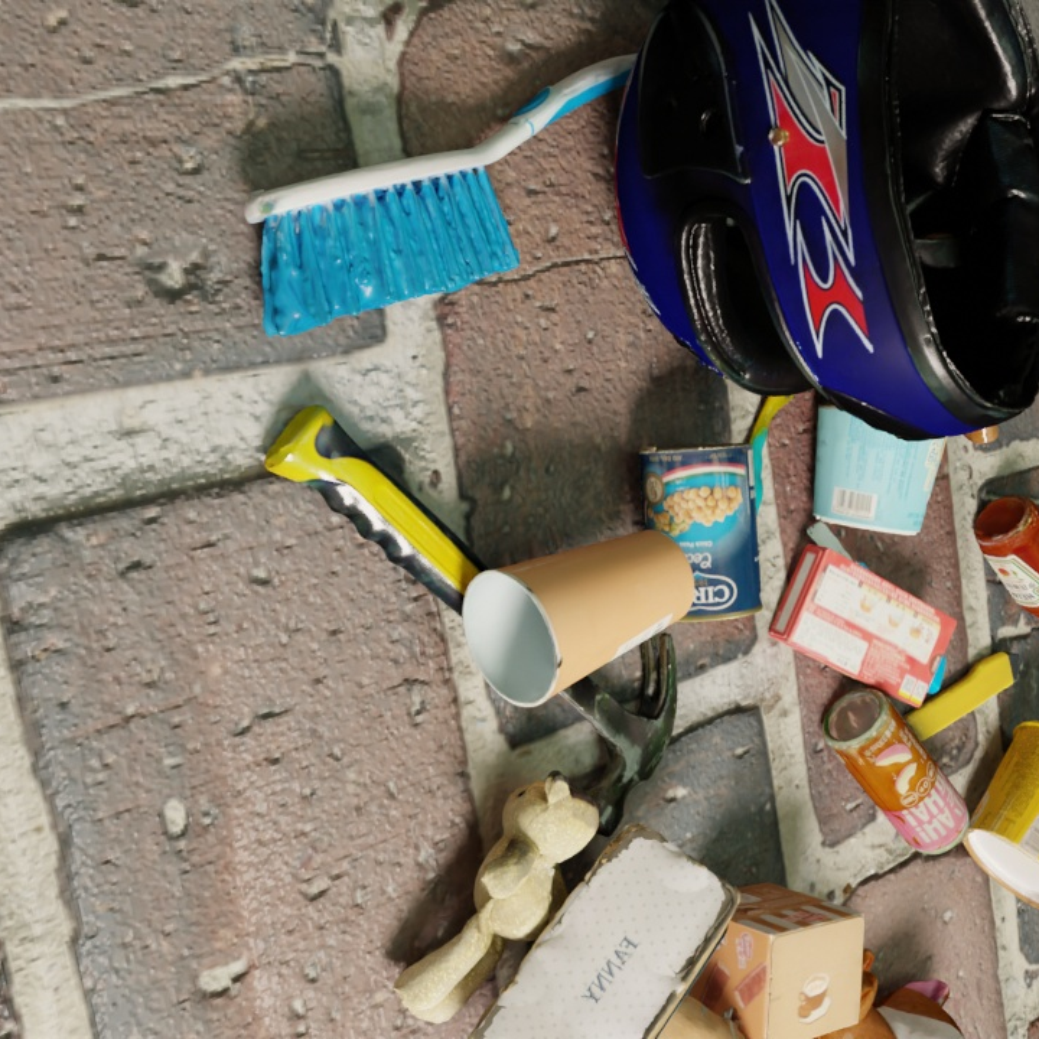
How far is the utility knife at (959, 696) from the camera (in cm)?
110.1
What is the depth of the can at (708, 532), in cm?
85.6
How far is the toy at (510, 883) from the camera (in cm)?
76.4
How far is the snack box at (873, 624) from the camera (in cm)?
99.2
